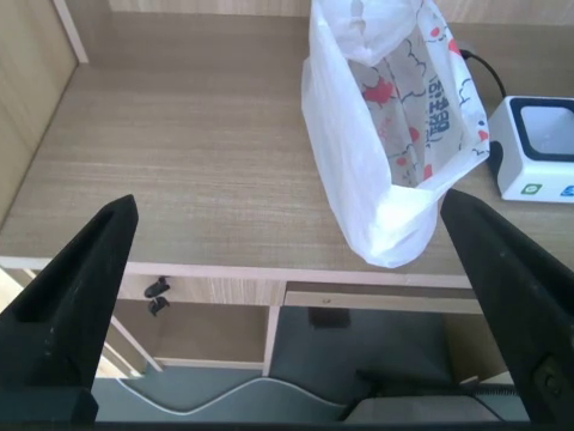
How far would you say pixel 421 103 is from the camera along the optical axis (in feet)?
1.608

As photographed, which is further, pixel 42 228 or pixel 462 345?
pixel 462 345

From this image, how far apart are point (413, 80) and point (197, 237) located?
1.103ft

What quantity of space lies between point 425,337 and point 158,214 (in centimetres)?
89.9

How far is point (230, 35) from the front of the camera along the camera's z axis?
62.4cm

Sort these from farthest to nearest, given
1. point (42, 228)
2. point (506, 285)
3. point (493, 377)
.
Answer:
point (493, 377) → point (42, 228) → point (506, 285)

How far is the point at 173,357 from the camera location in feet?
2.943

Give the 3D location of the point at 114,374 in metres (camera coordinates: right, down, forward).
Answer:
(-0.403, 0.370, 0.877)

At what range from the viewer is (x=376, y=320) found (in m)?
1.105

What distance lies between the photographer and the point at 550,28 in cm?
70.4

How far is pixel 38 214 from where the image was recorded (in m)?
0.406

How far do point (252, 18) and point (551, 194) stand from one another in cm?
50.1

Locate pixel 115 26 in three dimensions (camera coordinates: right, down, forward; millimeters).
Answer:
(-275, -302, 611)

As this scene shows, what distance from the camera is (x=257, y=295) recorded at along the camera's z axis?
498 millimetres

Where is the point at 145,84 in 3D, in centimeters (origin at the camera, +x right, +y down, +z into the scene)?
(-19.9, -18.4, 54.0)

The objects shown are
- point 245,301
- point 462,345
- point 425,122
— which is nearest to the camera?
point 425,122

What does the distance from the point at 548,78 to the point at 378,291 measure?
424mm

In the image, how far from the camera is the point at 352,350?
1046 mm

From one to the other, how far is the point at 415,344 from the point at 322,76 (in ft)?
2.822

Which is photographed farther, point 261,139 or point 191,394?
point 191,394

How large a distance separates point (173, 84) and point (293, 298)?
13.33 inches

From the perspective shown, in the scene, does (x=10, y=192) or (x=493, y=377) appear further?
(x=493, y=377)

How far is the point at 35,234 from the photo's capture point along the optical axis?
393mm
